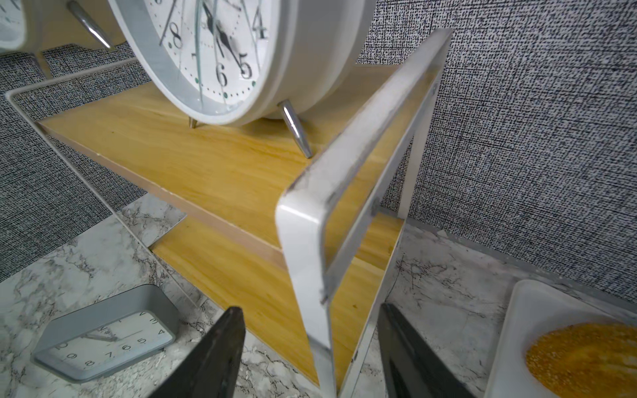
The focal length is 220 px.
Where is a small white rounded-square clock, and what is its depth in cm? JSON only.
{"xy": [103, 337], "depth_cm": 31.8}
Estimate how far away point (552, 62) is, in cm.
27.2
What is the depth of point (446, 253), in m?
0.43
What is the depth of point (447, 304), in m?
0.37
